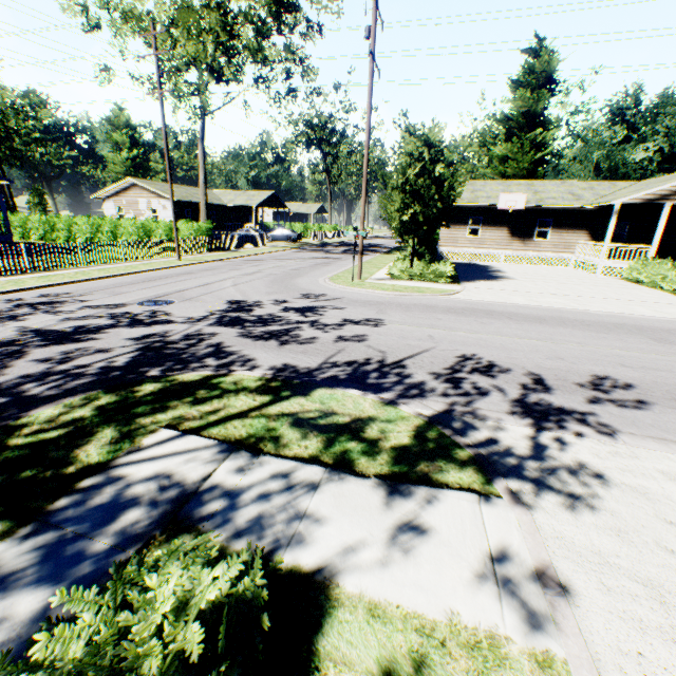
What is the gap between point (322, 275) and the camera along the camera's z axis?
18.5 m

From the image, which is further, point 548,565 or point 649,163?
point 649,163

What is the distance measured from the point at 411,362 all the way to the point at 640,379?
4.51 m

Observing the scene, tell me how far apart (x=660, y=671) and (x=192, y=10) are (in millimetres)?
30239

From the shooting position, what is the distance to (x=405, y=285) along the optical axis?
15617mm

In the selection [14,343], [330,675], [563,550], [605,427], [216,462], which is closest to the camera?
[330,675]

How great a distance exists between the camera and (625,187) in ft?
87.3

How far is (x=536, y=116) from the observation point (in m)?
33.8

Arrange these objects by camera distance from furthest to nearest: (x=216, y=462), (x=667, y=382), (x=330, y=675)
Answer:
1. (x=667, y=382)
2. (x=216, y=462)
3. (x=330, y=675)

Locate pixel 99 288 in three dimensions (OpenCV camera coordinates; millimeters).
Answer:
(-9150, -1887, 12984)

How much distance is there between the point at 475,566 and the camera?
9.25ft

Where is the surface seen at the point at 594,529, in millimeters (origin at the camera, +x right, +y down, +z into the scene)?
(2460, 1841, 3246)

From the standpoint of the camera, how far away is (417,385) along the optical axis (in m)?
6.14

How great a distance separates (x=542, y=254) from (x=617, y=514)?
28.0 m

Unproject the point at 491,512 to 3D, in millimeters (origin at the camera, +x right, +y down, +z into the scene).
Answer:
(1520, 1729, 3344)

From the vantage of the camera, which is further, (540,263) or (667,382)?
(540,263)

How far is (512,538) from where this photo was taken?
3084mm

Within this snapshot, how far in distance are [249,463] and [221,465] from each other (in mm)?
315

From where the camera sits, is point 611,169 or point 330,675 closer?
point 330,675

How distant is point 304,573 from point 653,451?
4812 millimetres

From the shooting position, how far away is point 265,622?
2.00 m

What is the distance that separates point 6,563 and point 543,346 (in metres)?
9.77

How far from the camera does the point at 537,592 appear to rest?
8.66 ft
